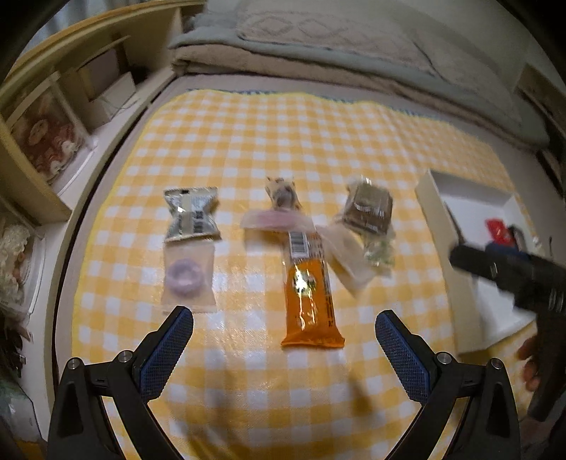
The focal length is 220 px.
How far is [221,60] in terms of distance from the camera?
43.3 cm

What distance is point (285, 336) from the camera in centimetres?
20.5

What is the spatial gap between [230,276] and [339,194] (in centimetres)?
18.5

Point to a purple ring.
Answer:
(188,278)

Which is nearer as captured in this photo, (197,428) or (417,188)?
(197,428)

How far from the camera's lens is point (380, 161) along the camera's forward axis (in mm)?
342

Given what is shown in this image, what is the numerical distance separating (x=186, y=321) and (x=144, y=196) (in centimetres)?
23.2

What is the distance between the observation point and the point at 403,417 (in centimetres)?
16.1

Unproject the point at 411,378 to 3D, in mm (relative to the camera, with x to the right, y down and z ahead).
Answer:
(50, 51, 63)

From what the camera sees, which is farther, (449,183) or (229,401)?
(449,183)

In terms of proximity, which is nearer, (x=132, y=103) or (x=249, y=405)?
(x=249, y=405)

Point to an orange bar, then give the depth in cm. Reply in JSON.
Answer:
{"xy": [310, 297], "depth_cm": 20.9}

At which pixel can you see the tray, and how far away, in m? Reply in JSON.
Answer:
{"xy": [439, 226], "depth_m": 0.264}

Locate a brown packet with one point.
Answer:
(370, 209)

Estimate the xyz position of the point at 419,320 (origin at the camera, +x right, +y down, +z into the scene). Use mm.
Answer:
(165, 90, 219)

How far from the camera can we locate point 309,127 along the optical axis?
367 millimetres

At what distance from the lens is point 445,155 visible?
0.373 metres

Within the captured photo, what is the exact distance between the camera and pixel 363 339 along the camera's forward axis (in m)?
0.208

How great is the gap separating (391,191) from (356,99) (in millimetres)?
358

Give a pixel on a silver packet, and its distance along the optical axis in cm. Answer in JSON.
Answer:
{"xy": [191, 214], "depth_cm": 25.5}

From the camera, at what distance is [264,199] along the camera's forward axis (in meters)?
0.282

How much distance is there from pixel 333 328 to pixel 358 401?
0.286 feet
